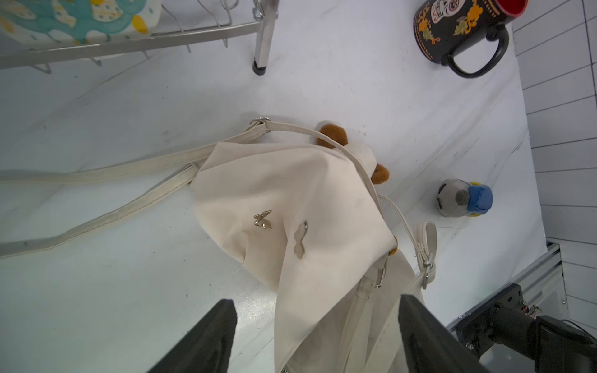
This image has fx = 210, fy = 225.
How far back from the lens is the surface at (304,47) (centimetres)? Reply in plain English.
The depth of the surface at (304,47) is 28.1 centimetres.
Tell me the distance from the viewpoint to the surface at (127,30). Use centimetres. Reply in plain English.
The estimated depth of the surface at (127,30) from the camera is 15.9 centimetres.
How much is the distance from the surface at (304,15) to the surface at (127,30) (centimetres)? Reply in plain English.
Taking depth into account, the surface at (304,15) and the surface at (127,30) are 20.9 centimetres apart.
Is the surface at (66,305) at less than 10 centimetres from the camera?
No.
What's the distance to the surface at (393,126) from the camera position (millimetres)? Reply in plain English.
The surface at (393,126) appears at a camera distance of 338 millimetres.
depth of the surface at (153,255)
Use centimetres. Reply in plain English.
In this image, the depth of the surface at (153,255) is roughly 21.6 centimetres.
